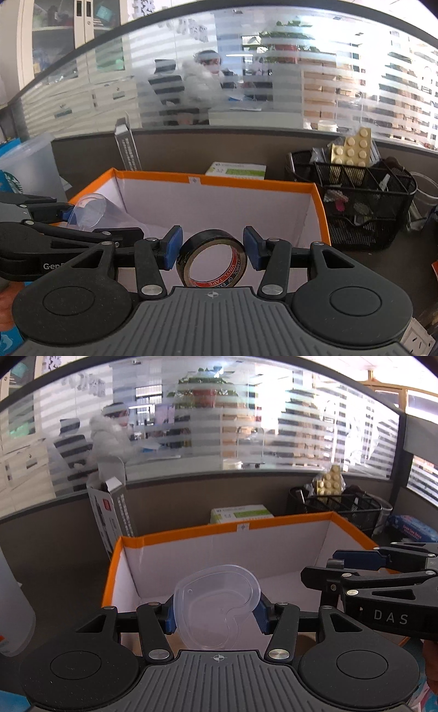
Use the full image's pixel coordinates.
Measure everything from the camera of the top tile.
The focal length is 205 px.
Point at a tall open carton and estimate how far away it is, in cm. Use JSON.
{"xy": [127, 147], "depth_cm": 31.9}
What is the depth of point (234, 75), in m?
0.277
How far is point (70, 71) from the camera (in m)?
0.351
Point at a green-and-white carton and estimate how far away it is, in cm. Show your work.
Location: (237, 170)
Endpoints: (207, 168), (265, 172)
Span in the image = sqrt((265 - 207)^2 + (172 - 168)^2) = 58 px
Real span ≈ 9.3 cm
Depth = focal length * real span / span in the image = 205 * 9.3 / 58 = 32.9 cm
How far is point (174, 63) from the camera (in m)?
0.292
